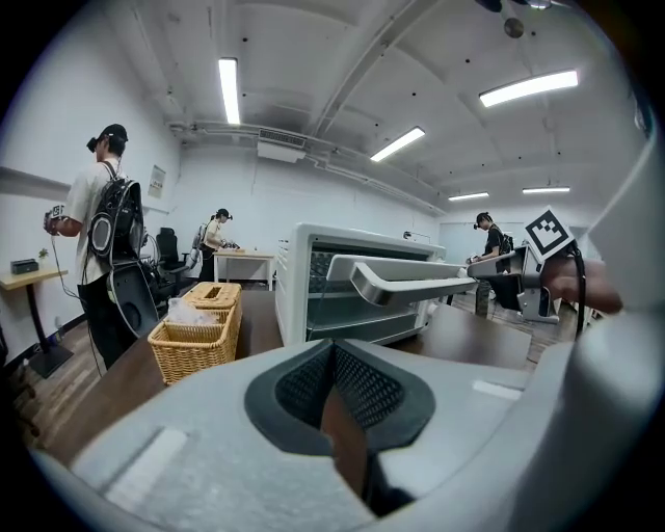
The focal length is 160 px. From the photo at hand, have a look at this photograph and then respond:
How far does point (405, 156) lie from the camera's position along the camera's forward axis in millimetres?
3498

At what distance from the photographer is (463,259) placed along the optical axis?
4393mm

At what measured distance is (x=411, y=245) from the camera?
0.324 meters

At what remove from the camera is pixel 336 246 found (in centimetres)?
26.6

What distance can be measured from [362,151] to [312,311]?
14.575 feet

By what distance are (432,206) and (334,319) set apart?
19.923ft

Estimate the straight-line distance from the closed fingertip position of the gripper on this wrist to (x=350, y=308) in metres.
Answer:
0.204

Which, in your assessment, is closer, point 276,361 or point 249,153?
point 276,361

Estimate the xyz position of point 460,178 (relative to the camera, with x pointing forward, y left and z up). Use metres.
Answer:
(3.760, -4.055, 2.732)

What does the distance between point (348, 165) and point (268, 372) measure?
4307mm

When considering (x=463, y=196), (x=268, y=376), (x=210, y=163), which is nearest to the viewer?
(x=268, y=376)

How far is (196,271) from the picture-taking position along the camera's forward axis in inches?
105.80

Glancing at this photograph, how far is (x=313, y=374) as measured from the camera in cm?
8.2

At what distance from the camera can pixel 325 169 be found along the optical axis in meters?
3.439

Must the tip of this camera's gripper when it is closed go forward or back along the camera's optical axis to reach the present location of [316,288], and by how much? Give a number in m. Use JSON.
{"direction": "forward", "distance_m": 0.154}

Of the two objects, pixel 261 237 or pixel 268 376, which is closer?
pixel 268 376

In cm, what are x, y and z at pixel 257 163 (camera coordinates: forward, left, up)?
(300.3, 169.5, 229.1)

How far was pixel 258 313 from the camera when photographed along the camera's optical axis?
0.484 m

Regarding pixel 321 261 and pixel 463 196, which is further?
pixel 463 196

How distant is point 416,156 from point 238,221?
469.6 cm

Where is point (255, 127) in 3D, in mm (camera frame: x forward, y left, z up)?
(2095, 1369, 2449)

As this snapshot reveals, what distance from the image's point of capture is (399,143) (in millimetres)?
2152

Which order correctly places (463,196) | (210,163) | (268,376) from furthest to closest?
(463,196), (210,163), (268,376)

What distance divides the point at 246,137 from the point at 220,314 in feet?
13.577

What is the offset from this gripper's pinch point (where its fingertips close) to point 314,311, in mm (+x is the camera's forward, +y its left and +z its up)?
(158, 39, -28)

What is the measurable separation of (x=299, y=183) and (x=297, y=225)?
12.458 ft

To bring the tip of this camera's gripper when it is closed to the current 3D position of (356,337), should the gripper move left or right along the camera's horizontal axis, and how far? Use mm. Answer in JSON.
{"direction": "right", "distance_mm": 46}
